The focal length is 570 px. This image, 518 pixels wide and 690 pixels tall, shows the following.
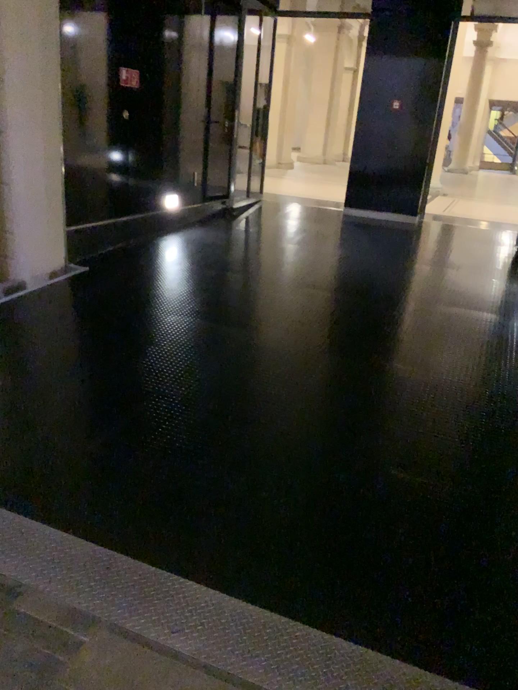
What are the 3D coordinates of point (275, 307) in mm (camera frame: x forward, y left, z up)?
(4453, -133, 234)

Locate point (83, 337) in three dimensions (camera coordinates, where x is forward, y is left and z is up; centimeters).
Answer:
(376, 114, 0)

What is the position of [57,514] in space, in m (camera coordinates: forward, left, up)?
(2.22, 0.78, -0.69)

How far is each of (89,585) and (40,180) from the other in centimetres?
378

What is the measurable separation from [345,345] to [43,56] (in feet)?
10.6

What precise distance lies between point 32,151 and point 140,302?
1601 mm

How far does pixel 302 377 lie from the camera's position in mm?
3436

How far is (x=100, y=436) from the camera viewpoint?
8.97 ft

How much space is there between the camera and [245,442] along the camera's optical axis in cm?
277

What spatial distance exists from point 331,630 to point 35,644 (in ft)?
2.96

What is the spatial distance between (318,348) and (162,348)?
3.38 feet

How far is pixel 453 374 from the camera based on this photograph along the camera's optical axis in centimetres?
354

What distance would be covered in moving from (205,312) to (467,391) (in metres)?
1.93

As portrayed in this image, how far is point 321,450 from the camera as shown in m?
2.76

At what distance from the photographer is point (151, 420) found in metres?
2.89

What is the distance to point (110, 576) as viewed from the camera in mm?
1959

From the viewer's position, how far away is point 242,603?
1.89 m

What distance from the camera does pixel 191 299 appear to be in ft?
14.9
